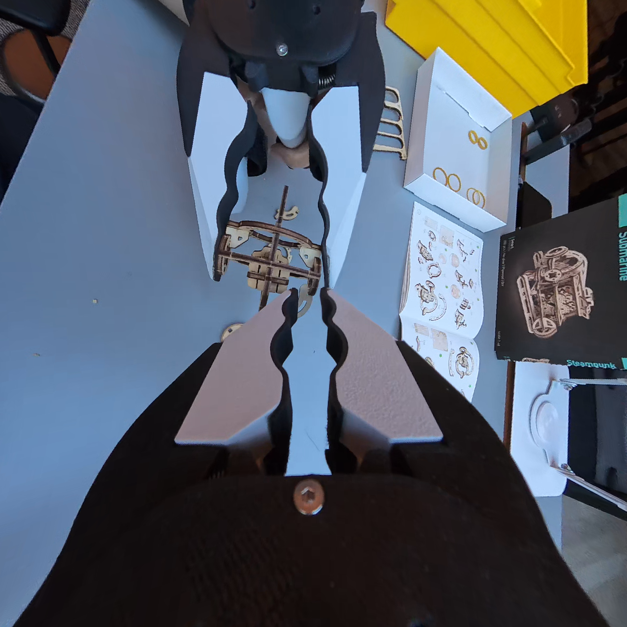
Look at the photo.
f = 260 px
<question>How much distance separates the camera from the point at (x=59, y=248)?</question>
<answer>The point at (x=59, y=248) sits about 18.5 cm away.</answer>
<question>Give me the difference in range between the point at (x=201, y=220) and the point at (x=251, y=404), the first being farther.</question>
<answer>Approximately 7.1 cm.</answer>
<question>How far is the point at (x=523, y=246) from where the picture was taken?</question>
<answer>38.8 cm, roughly.</answer>
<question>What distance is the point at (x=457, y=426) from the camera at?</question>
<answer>Roughly 6.7 cm.</answer>
